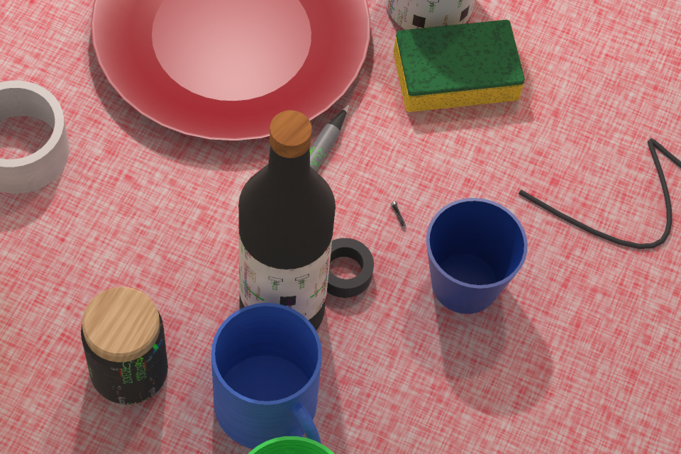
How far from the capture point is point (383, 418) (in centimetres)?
132.3

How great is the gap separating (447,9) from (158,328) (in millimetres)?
445

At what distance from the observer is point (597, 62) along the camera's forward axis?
1511 mm

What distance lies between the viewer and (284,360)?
1339 mm

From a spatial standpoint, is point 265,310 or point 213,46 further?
point 213,46

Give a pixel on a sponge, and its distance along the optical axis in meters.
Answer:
(458, 65), 1.458 meters

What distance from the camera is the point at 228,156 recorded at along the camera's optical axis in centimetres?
143.8

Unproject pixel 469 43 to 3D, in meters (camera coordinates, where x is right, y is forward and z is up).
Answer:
(0.123, 1.470, 0.175)

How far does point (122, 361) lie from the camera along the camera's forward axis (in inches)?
48.63

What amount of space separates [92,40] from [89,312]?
0.33 meters

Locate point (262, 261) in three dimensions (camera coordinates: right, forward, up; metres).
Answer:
(-0.061, 1.215, -0.027)

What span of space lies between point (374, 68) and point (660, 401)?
42.1 cm

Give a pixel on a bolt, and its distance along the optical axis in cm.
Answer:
(398, 213), 141.3 cm

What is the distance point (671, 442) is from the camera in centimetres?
132.7

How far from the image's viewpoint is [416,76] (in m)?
1.45

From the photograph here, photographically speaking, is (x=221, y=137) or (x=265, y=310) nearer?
(x=265, y=310)

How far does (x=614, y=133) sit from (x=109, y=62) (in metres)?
0.49

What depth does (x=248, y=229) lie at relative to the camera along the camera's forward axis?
1190 mm

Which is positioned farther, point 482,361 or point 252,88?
point 252,88
